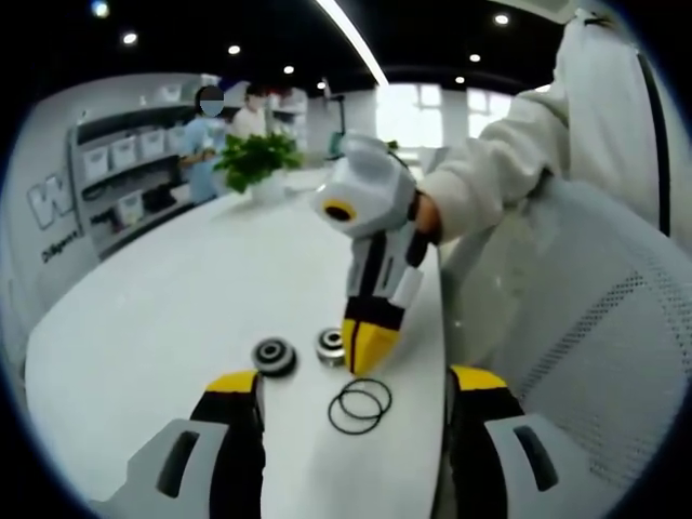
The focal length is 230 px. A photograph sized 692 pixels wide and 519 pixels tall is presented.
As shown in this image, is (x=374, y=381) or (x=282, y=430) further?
(x=374, y=381)

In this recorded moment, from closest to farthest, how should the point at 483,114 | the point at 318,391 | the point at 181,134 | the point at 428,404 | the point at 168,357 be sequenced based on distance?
the point at 428,404, the point at 318,391, the point at 168,357, the point at 181,134, the point at 483,114

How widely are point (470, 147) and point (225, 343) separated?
365 millimetres

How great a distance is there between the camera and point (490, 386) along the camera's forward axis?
0.258 feet

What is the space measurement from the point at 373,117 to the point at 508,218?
16.059 feet

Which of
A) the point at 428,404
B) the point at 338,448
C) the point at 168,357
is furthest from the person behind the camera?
the point at 168,357

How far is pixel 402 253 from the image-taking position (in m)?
0.176

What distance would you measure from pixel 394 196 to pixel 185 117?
2.948 metres

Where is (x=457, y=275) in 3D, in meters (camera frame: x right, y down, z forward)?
(0.161, 0.014, 0.323)

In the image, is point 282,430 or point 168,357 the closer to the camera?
point 282,430

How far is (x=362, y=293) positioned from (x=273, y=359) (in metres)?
0.104

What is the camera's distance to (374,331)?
169mm

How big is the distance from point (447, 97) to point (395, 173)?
5.172 metres

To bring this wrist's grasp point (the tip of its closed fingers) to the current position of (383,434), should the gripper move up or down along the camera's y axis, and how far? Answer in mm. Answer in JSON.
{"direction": "down", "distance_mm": 72}

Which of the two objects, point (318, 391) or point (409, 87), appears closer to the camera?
point (318, 391)

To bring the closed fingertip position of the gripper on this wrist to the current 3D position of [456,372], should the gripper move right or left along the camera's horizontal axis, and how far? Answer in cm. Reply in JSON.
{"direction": "right", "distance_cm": 4.9}

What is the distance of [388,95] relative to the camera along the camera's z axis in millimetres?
3825

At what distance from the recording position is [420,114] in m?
3.838

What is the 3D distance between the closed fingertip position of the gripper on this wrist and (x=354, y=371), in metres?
0.073

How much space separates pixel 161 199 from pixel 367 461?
2692mm

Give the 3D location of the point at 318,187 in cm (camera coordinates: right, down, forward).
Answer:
(-15.6, -37.0, 103.3)

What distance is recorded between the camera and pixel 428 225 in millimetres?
194

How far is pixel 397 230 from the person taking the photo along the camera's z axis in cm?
18.9

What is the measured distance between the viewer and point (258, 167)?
28.88 inches

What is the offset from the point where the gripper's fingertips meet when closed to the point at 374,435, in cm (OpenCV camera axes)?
(1.4, 7.2, 2.7)

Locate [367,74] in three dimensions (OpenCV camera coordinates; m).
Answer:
(0.327, -4.041, 3.593)

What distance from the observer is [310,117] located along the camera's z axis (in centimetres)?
413.4
